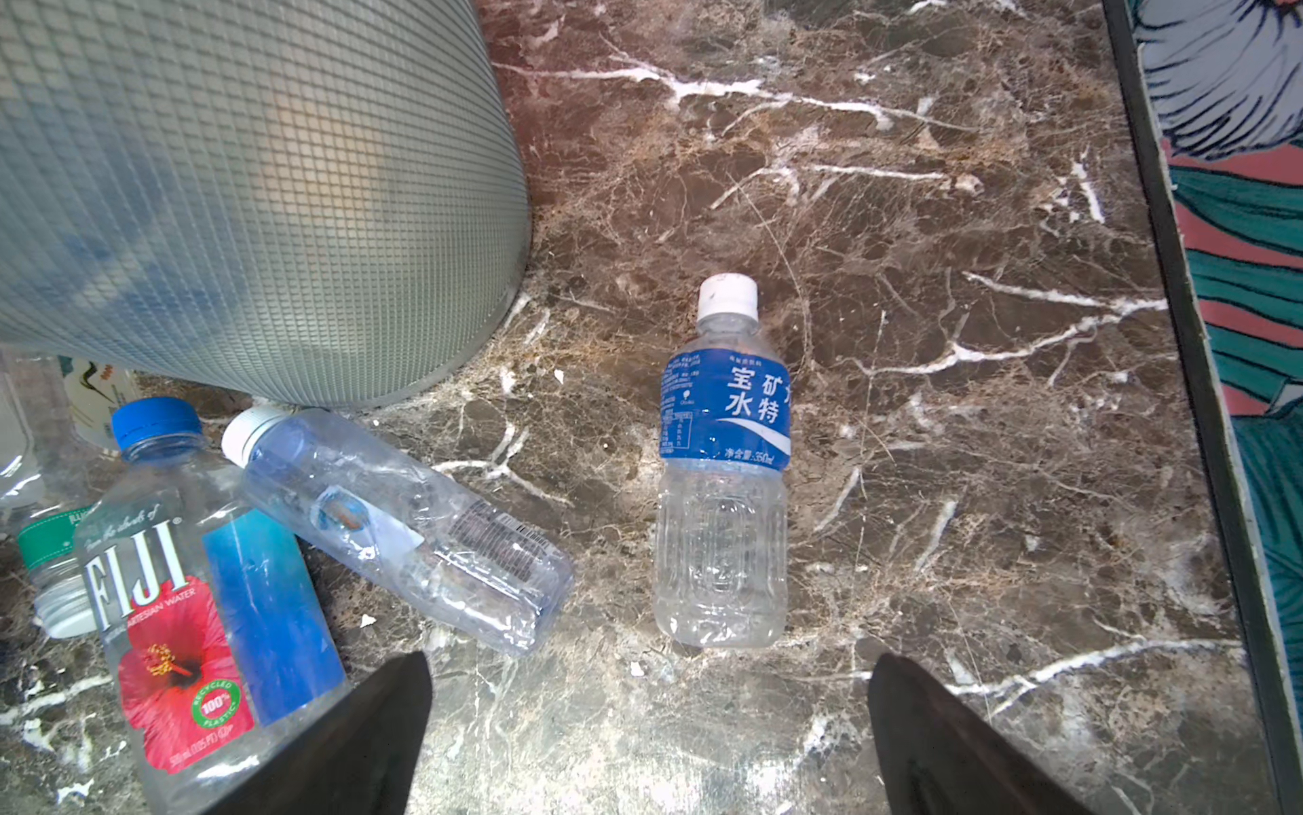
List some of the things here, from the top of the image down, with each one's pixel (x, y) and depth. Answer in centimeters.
mesh trash bin: [320, 202], 15.3 cm
plastic water bottle: [404, 526], 20.4 cm
plastic water bottle: [720, 580], 19.3 cm
plastic water bottle: [220, 650], 19.0 cm

